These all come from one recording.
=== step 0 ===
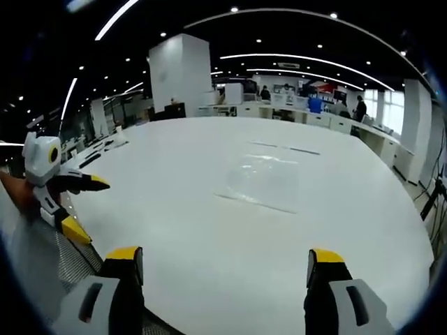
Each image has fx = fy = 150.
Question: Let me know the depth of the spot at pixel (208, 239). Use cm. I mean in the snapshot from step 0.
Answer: 20.9

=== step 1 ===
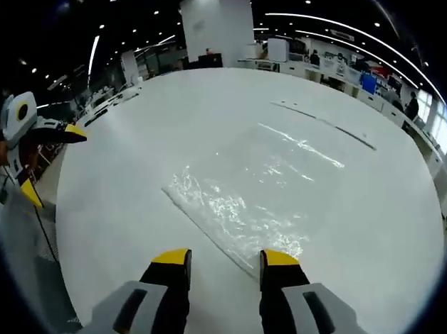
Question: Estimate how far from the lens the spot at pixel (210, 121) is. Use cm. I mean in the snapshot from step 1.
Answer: 29.9

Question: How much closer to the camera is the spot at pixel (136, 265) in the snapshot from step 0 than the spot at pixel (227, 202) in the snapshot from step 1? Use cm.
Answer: 9.2

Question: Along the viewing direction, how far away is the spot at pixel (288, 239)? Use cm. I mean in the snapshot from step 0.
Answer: 19.6

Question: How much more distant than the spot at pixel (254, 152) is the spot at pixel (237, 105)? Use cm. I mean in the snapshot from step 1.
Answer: 14.0

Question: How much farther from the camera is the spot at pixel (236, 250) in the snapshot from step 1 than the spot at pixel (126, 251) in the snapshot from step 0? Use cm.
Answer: 4.6

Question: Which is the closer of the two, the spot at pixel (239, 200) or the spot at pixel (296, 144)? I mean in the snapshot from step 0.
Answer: spot at pixel (239, 200)

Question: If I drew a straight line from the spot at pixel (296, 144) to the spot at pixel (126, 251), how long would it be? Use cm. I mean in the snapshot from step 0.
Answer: 61.8

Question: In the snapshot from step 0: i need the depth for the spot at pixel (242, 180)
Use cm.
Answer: 34.2

